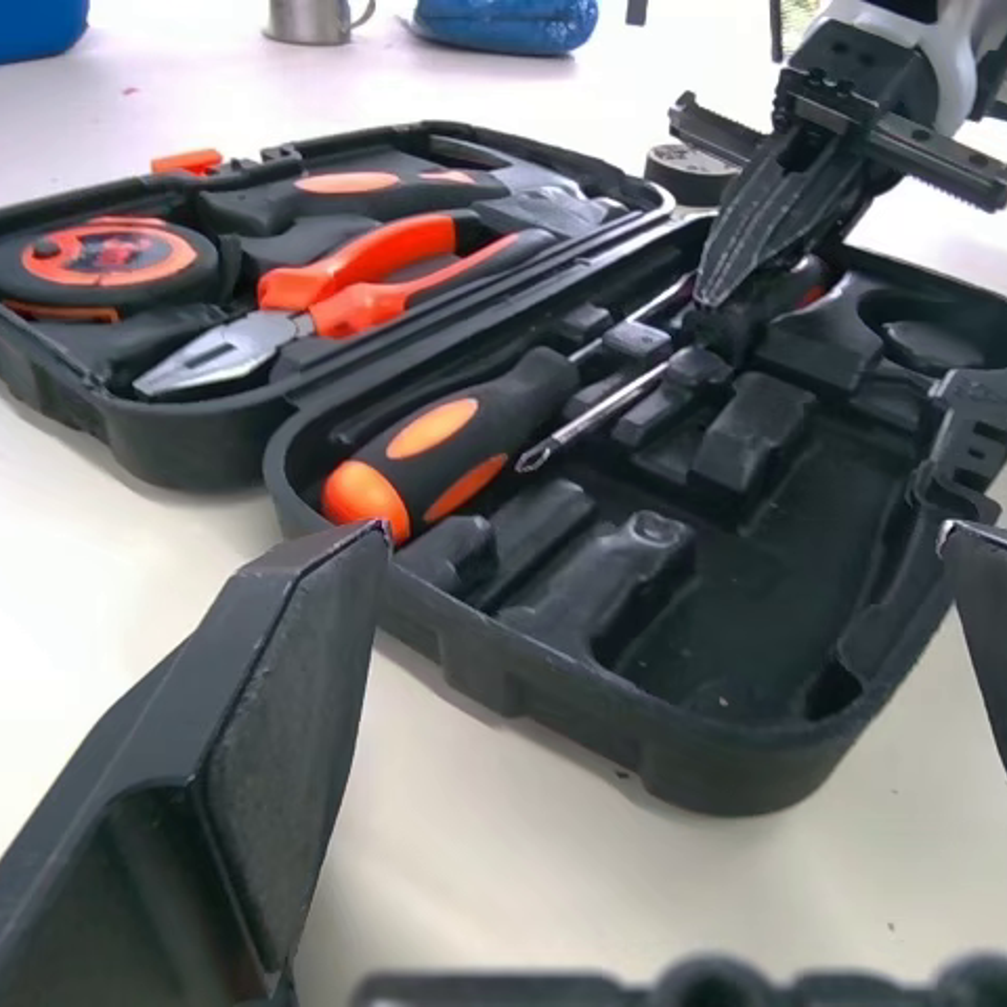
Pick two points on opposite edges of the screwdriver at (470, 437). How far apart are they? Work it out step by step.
True span ≈ 2.3 cm
Edges: (444, 397), (496, 475)
Apparent span = √((496 − 444)² + (475 − 397)²) = 94 px
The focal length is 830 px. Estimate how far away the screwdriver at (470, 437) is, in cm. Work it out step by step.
Depth = focal length × true span / apparent span = 830 × 2.3 / 94 = 20.3 cm
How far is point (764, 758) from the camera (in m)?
0.137
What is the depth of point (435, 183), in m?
0.330
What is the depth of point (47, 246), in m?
0.252
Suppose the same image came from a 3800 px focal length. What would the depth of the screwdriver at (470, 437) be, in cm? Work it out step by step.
Depth = focal length × true span / apparent span = 3800 × 2.3 / 94 = 93.0 cm
